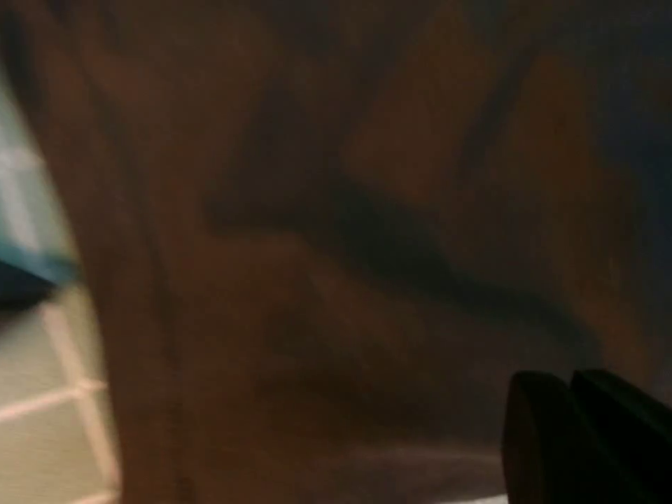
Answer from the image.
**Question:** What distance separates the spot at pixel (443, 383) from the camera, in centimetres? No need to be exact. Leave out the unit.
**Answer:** 21

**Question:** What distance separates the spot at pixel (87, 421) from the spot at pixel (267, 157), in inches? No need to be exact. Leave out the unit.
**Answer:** 4

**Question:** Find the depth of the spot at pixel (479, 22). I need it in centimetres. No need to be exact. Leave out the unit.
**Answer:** 19

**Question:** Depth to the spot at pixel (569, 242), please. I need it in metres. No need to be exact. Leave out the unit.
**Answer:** 0.20

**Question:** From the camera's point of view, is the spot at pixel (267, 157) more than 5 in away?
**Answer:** Yes.

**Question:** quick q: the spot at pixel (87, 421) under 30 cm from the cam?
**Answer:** Yes.

